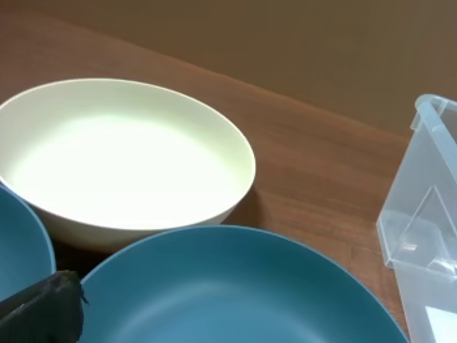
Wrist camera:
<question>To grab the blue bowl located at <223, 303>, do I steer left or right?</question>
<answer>left</answer>
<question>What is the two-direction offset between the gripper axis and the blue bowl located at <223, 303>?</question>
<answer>0.044 meters to the left / 0.151 meters down</answer>
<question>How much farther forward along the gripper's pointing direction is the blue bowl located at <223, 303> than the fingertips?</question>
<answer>about 0.138 meters</answer>
